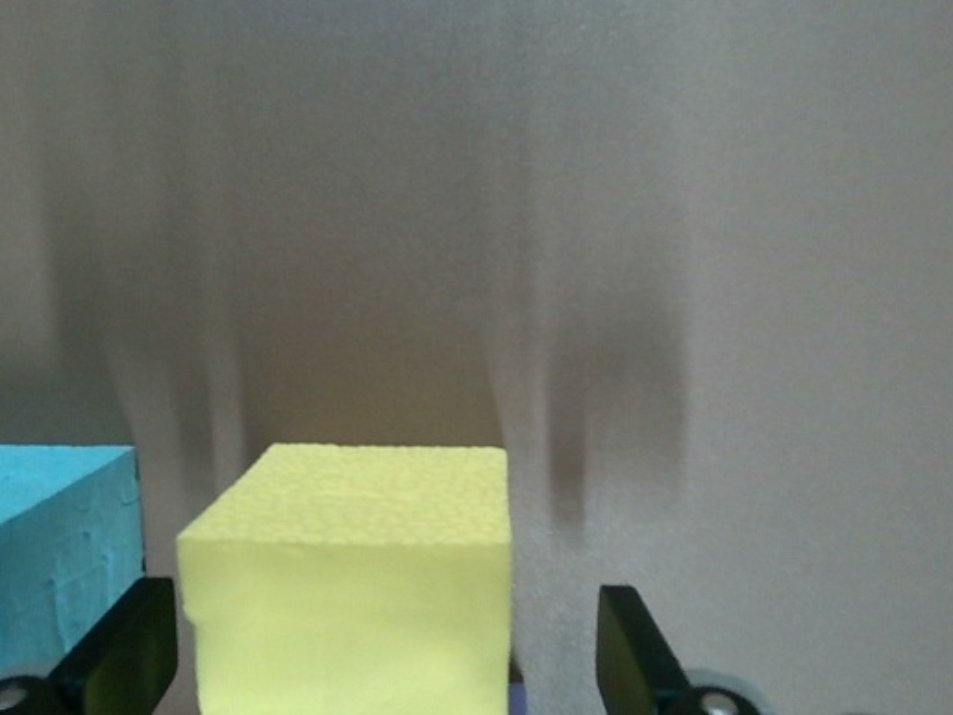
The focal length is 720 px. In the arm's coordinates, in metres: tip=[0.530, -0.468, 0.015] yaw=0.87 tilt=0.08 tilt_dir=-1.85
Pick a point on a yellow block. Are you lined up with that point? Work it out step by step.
Yellow block: pixel (343, 621)
Where the gripper would land: (388, 621)
Gap right in the image ≈ -0.002 m
Gap up in the image ≈ 0.022 m
Image right, in the arm's axes = (cos(yaw), sin(yaw)) = (cos(0.87), sin(0.87)) = (0.645, 0.764)
Image up, in the arm's axes = (-sin(yaw), cos(yaw)) = (-0.764, 0.645)
Move = gap right · image right + gap up · image up = -0.002 · (0.645, 0.764) + 0.022 · (-0.764, 0.645) = (-0.018, 0.013) m
Target = tip + move = (0.530, -0.468) + (-0.018, 0.013) = (0.512, -0.455) m
Length of the move = √((-0.018)² + 0.013²) = 0.022 m
Lined up (within 0.02 m)? 0.022 ≥ 0.02, so no
